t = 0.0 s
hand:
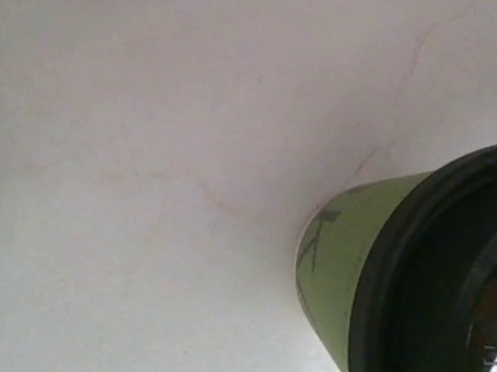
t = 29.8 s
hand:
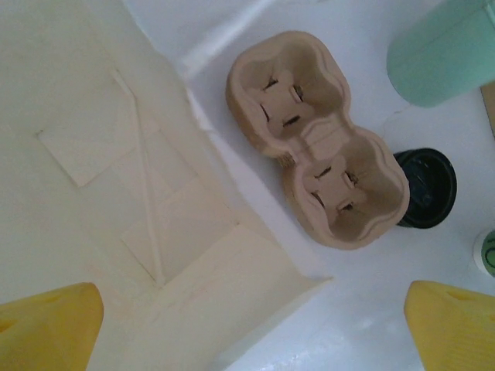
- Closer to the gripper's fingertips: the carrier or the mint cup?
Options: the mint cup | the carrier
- the carrier
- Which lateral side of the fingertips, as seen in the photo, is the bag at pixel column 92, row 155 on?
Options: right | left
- left
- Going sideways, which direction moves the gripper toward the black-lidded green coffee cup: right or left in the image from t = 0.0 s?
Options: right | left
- right
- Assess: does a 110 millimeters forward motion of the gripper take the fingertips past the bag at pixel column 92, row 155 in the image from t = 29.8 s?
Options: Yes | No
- No
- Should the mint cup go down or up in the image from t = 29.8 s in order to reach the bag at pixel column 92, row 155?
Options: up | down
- down
